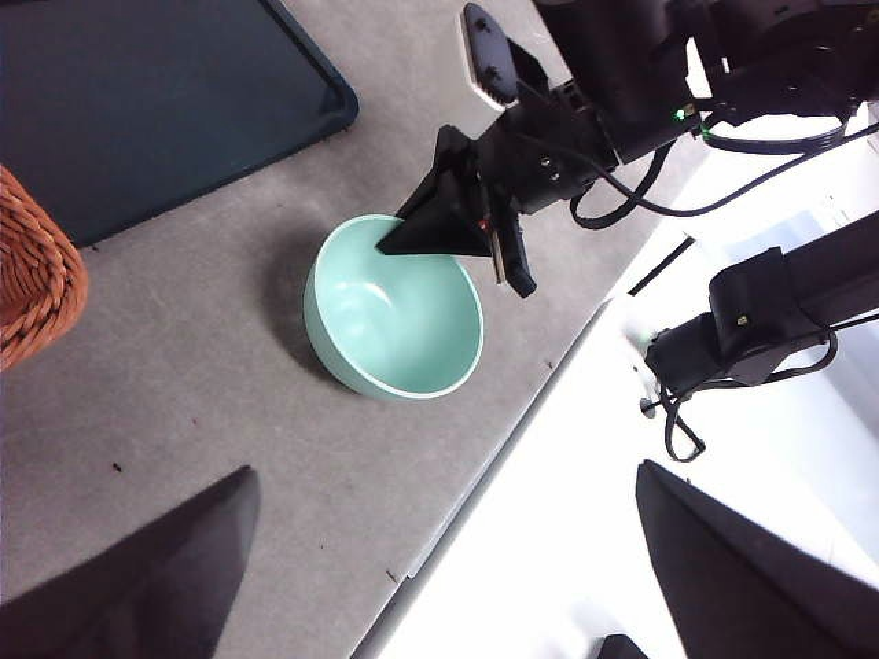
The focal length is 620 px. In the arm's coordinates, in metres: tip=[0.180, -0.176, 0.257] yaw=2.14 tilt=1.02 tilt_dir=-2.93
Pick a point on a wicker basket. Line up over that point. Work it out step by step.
Wicker basket: pixel (44, 280)
Where the gripper would land: (209, 630)
Gap right in the image ≈ -0.106 m
Gap up in the image ≈ 0.124 m
Image right, in the arm's axes = (cos(yaw), sin(yaw)) = (cos(2.14), sin(2.14)) = (-0.539, 0.842)
Image up, in the arm's axes = (-sin(yaw), cos(yaw)) = (-0.842, -0.539)
Move = gap right * image right + gap up * image up = -0.106 * (-0.539, 0.842) + 0.124 * (-0.842, -0.539) = (-0.047, -0.156) m
Goal = tip + move = (0.180, -0.176) + (-0.047, -0.156) = (0.133, -0.332) m
Distance to move = sqrt((-0.047)^2 + (-0.156)^2) = 0.163 m
Lined up to begin with (within 0.02 m)? 0.163 >= 0.02, so no
